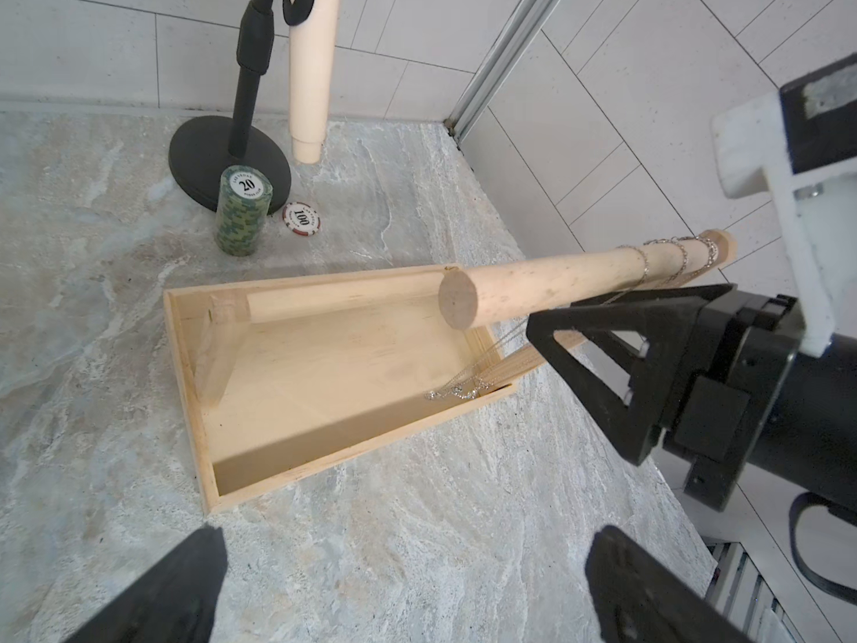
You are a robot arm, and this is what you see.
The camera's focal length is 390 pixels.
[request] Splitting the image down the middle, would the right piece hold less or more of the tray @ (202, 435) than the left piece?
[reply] Less.
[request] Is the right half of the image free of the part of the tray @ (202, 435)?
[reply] Yes.
